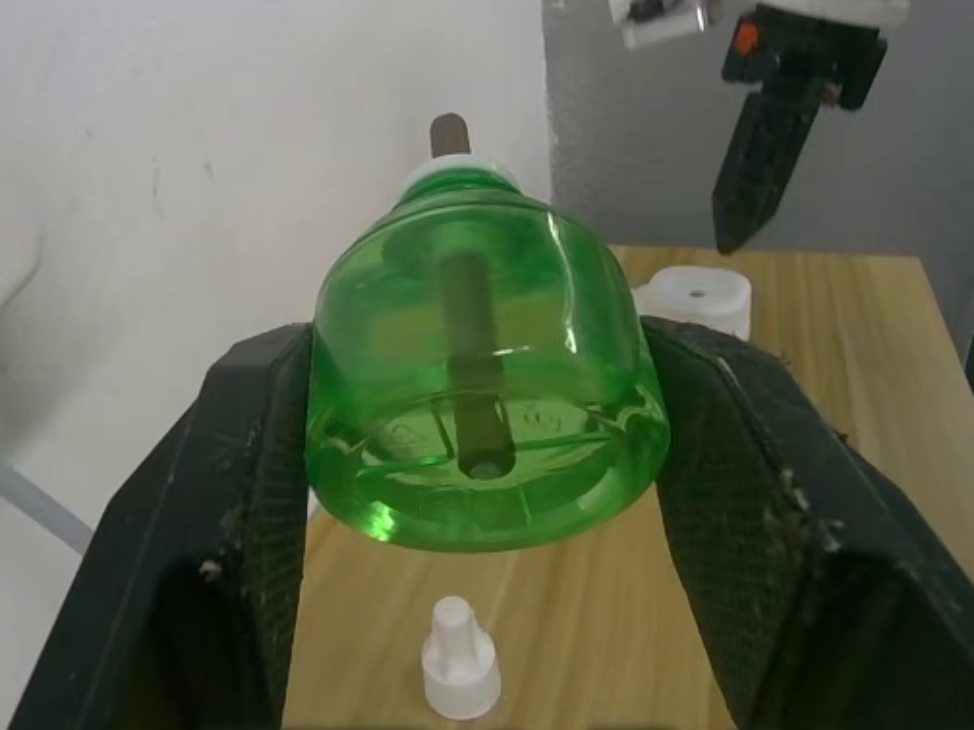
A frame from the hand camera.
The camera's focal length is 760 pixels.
### How wide should I open the fingers to get around the green liquid bottle? Measure in millimetres. Format: JSON
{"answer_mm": 38}

### Would a ruler show the white cap at [460, 655] as wider than 50 millimeters? Format: JSON
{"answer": false}

### Which one is less deep in the scene, the green liquid bottle or the white cap at [460, 655]? Format: JSON
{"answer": "green liquid bottle"}

